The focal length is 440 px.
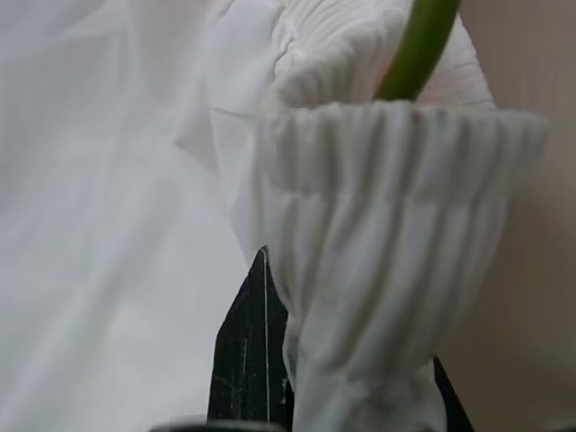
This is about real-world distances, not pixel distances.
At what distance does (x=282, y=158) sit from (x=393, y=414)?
0.05m

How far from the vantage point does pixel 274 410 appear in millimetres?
69

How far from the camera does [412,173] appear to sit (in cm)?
7.8

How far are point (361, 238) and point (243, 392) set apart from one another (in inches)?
1.30

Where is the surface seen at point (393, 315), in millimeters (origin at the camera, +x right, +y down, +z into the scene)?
(19, 18, 80)

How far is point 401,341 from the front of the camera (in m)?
0.08

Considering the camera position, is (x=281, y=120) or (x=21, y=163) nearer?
(x=281, y=120)

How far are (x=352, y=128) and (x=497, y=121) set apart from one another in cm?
2.7

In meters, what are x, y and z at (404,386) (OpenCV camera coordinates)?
(0.021, 0.031, 0.079)

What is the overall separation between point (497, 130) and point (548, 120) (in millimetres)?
108

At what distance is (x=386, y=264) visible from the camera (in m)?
0.08

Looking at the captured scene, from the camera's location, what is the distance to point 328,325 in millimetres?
78

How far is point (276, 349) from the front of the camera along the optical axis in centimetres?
7.7

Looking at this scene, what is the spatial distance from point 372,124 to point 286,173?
17 mm

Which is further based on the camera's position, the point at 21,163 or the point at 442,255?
the point at 21,163

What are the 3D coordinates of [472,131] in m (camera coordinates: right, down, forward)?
(0.031, -0.014, 0.076)

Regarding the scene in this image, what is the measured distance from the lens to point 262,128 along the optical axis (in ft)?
0.27

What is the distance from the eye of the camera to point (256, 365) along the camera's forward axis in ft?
0.24

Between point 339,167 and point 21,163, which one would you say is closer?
point 339,167

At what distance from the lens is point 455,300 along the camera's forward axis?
0.270 ft
